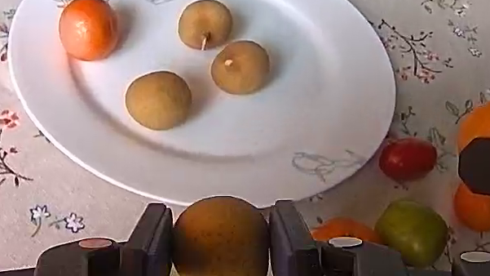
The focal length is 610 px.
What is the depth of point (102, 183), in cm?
25.9
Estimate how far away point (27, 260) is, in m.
0.224
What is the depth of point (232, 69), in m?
0.298
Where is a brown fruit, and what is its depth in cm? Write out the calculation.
Location: (240, 68)
Opposite edges: (211, 67), (269, 67)
Apparent span = 269 - 211 = 58 px
Physical span ≈ 2.9 cm
Depth = focal length * physical span / apparent span = 610 * 2.9 / 58 = 30.5 cm
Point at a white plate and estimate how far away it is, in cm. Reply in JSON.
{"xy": [295, 138], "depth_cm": 29.2}
